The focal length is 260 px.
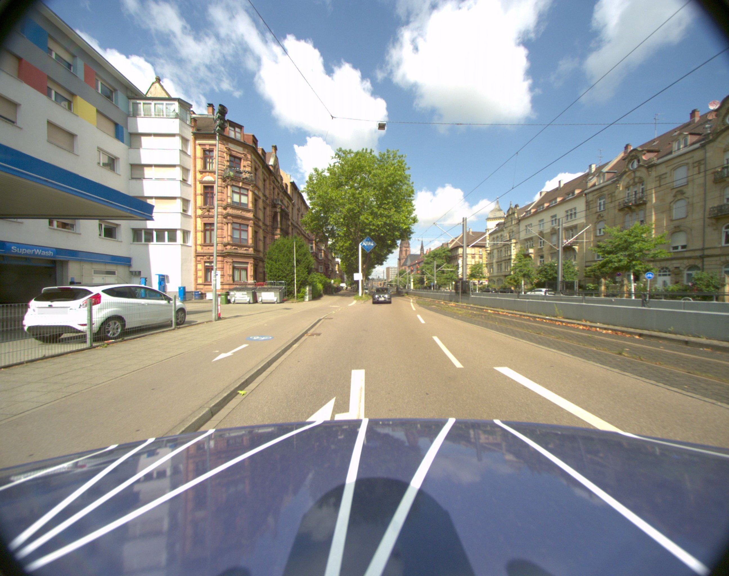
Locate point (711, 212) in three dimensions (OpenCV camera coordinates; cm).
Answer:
(3396, -768, 2517)

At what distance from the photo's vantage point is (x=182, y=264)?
23.0 meters

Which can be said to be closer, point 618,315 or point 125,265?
point 618,315

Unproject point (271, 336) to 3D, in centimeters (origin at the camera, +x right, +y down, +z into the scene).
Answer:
(-306, 147, 830)

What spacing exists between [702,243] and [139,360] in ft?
148

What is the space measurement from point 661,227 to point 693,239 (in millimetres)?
3341

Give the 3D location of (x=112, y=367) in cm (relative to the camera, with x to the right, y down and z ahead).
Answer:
(-482, 145, 486)

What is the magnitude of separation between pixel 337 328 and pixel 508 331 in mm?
6354

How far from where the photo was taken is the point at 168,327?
791 centimetres

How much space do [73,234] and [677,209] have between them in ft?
186

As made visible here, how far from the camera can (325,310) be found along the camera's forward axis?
1791 cm

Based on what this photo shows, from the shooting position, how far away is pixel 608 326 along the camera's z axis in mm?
8619

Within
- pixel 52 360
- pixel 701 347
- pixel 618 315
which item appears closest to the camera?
pixel 52 360

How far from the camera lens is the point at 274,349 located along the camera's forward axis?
6.65 metres

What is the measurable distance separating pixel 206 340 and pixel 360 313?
994 cm

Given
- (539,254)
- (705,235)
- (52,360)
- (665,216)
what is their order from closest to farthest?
(52,360)
(705,235)
(665,216)
(539,254)

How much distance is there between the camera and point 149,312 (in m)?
7.64

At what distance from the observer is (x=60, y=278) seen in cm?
1772

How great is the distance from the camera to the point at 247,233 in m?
24.9

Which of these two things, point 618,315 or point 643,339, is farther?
point 618,315

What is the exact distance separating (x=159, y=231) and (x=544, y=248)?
5844cm

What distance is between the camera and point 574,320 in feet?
32.8

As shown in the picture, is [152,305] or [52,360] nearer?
[52,360]
